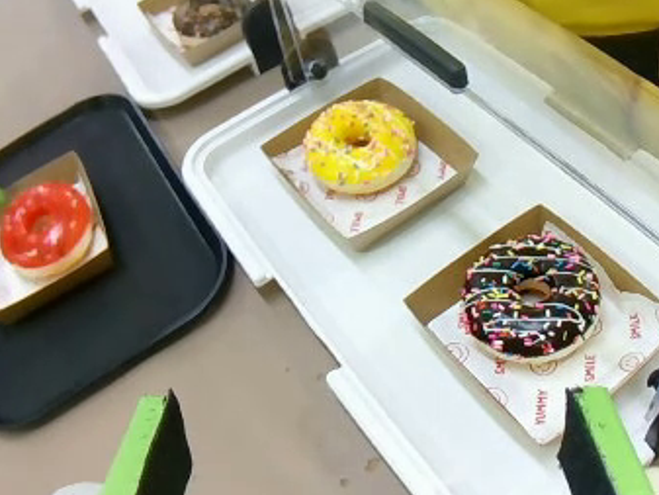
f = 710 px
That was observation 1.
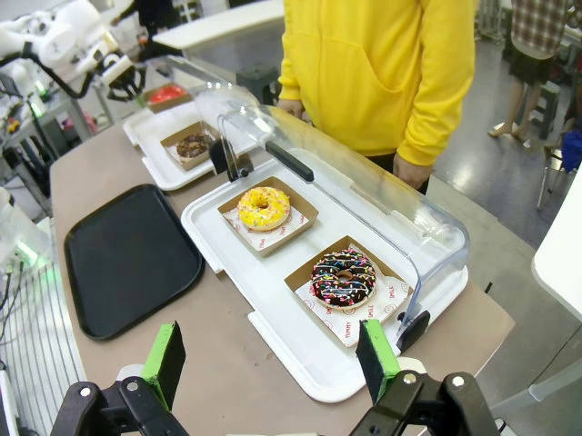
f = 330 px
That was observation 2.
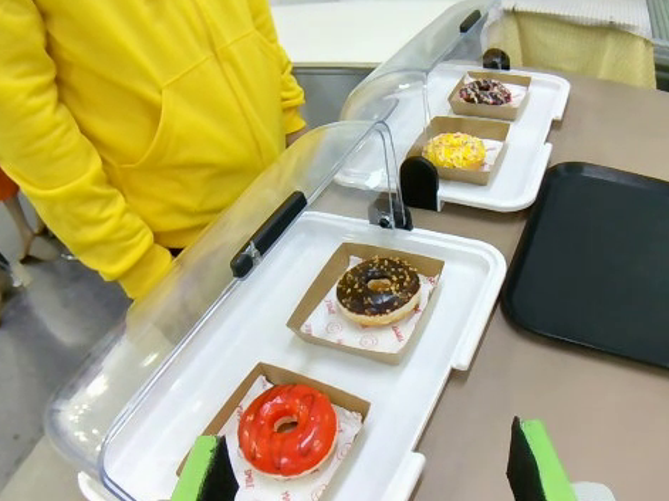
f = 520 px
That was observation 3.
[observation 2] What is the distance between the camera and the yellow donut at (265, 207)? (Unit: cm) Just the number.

59.3

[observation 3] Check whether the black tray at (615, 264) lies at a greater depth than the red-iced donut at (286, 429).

yes

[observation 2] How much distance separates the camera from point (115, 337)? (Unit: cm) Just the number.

47.5

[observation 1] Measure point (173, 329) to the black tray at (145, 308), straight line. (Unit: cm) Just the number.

4.6

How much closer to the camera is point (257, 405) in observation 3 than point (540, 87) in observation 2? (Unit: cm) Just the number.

123.0

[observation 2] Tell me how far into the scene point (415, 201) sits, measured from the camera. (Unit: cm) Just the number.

37.7

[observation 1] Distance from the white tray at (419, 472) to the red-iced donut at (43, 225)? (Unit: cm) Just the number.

39.7

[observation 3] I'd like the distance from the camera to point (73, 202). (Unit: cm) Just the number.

53.7

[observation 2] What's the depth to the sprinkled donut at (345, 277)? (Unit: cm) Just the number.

46.0

